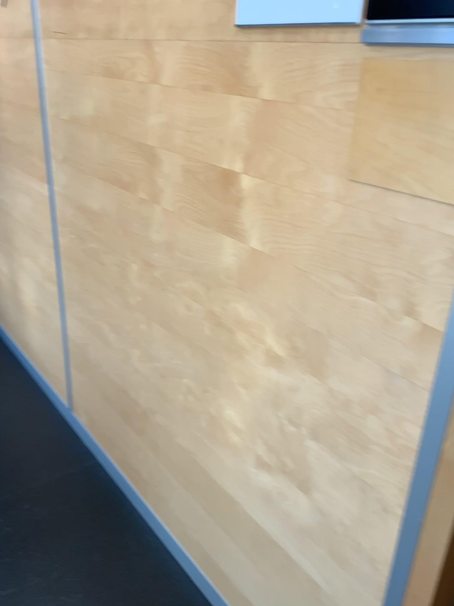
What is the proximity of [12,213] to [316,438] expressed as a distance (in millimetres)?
2085

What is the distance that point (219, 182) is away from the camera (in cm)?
118

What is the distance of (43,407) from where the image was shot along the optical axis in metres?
2.54

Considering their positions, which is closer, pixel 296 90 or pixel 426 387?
pixel 426 387

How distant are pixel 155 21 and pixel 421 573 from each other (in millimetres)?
1255

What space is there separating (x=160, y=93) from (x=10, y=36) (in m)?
1.16

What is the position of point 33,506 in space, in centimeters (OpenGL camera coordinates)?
(-71, -74, -199)

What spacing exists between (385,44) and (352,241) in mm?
301

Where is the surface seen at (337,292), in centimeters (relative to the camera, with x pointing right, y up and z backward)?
(20, 2, -96)

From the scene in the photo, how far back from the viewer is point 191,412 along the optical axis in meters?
1.54

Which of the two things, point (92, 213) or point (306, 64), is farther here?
point (92, 213)

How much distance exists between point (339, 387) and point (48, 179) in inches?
57.0

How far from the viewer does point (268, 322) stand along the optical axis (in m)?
1.14

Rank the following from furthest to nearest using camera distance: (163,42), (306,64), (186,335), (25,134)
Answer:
(25,134)
(186,335)
(163,42)
(306,64)

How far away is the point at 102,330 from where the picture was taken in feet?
6.42

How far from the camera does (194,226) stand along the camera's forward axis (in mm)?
1304

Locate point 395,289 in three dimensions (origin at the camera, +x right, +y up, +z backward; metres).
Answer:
(0.27, 0.02, -0.86)

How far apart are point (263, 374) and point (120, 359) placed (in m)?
0.82

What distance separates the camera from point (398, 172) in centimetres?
81

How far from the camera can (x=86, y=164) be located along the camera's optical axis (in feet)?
5.74

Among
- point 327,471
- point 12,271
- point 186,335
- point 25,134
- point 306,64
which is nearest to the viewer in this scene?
point 306,64

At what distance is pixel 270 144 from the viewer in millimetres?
1018

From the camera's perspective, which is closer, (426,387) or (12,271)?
(426,387)
